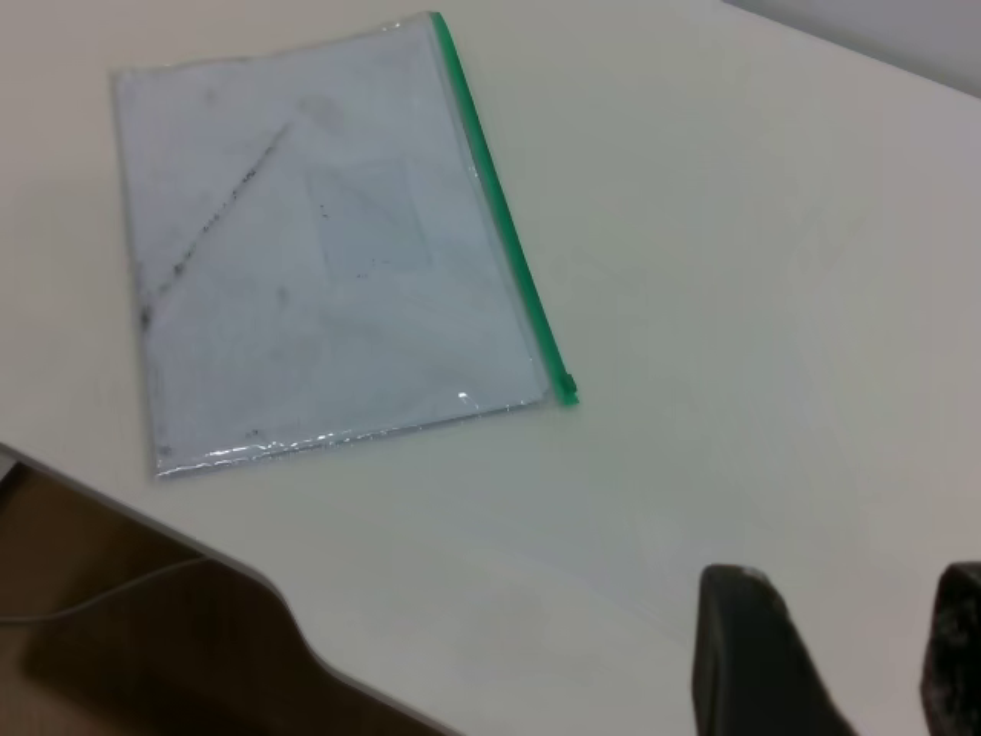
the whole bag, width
Around 8.9 inches
